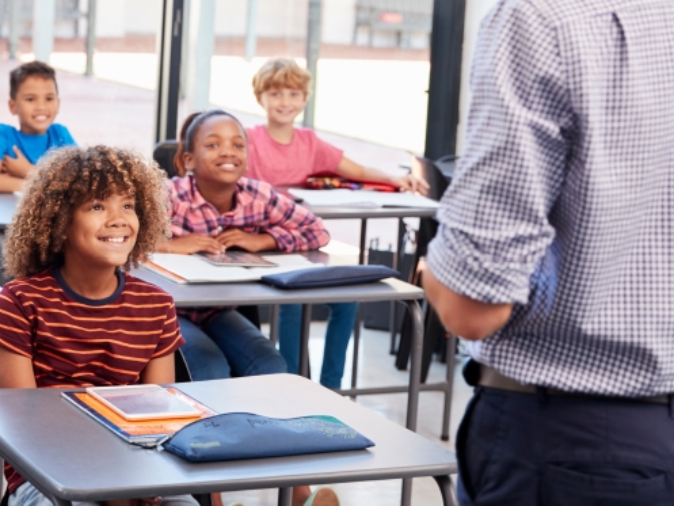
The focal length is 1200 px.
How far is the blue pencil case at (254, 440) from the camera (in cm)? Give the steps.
Edge pixels: (162, 444), (355, 430)
Real size: about 28.5 cm
Size in pixels = sqrt((355 - 162)^2 + (444 - 430)^2) = 194 px
Distance = focal length * real size / size in pixels = 1200 * 28.5 / 194 = 176.3 cm
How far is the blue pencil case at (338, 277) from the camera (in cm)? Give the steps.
Edge pixels: (260, 281), (395, 270)
Real size: about 34.0 cm
Size in pixels = sqrt((395 - 260)^2 + (281 - 270)^2) = 135 px
Distance = focal length * real size / size in pixels = 1200 * 34.0 / 135 = 302.2 cm
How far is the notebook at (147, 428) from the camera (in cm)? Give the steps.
Edge pixels: (62, 392), (213, 414)
Real size: about 23.6 cm
Size in pixels = sqrt((213 - 62)^2 + (414 - 392)^2) = 153 px
Distance = focal length * real size / size in pixels = 1200 * 23.6 / 153 = 185.1 cm
